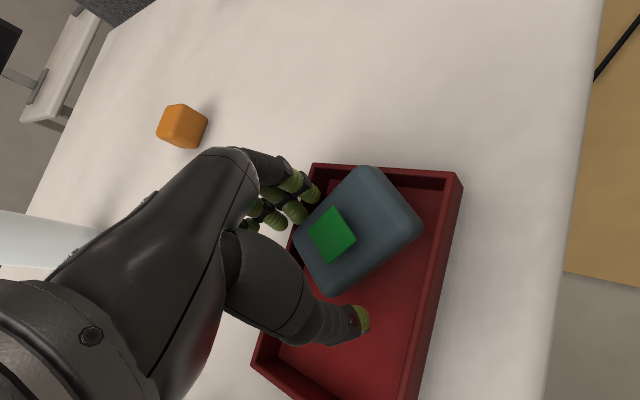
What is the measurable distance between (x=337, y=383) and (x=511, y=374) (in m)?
0.103

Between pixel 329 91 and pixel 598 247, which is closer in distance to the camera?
pixel 329 91

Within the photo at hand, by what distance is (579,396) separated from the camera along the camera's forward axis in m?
0.642

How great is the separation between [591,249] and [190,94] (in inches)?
36.82

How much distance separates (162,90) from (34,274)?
53.3 cm

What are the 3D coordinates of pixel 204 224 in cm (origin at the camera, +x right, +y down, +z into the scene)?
(-3.6, 0.8, 9.0)

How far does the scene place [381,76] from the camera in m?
0.256

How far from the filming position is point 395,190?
177 millimetres

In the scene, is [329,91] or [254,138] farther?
[254,138]

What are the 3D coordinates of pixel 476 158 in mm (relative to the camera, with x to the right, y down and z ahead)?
(102, -27, 190)

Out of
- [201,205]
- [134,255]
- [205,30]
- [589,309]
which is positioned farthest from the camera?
[589,309]

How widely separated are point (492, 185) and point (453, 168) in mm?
27

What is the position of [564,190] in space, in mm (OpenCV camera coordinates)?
(137, -5, 162)

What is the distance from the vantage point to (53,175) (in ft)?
2.792

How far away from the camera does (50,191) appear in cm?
81.4

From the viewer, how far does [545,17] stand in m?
0.192

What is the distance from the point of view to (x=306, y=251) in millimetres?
197

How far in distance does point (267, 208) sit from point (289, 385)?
0.118 metres

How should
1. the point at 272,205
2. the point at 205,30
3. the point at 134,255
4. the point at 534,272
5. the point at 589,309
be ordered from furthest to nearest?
the point at 589,309 > the point at 205,30 > the point at 272,205 > the point at 534,272 > the point at 134,255

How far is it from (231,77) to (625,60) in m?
1.016

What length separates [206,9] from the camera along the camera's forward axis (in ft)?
1.792

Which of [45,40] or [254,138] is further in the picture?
[45,40]

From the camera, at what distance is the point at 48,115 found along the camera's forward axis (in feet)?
4.250
